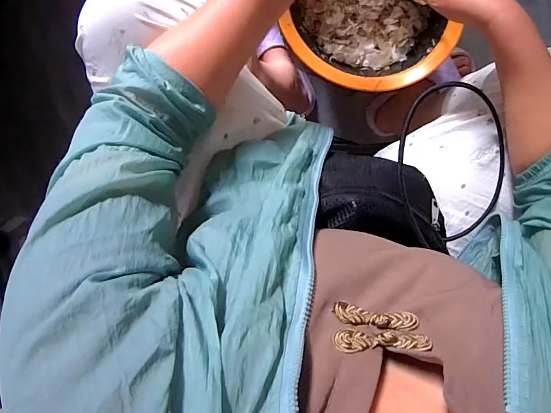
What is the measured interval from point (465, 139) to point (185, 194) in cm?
31.8

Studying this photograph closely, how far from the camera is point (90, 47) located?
0.345 meters

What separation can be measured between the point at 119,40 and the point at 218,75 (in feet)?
0.358

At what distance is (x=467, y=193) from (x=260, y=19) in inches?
11.49

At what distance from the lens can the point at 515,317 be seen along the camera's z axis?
8.66 inches

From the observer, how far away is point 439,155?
423 mm

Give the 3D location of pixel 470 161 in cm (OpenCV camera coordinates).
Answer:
(21.7, -4.6, 39.8)

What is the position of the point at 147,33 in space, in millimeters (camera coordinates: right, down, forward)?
(-129, -162, 340)

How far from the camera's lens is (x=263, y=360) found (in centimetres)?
18.4

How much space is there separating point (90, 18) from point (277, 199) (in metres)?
0.270

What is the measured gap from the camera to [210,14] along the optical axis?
0.325 meters

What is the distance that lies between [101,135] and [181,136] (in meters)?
0.075

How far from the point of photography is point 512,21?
0.920 feet

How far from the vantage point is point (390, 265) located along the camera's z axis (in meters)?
0.280

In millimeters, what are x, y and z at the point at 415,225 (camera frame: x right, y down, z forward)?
(131, 20, 356)

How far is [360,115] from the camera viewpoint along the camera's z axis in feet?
2.488

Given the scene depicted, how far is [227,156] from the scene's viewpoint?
405 millimetres
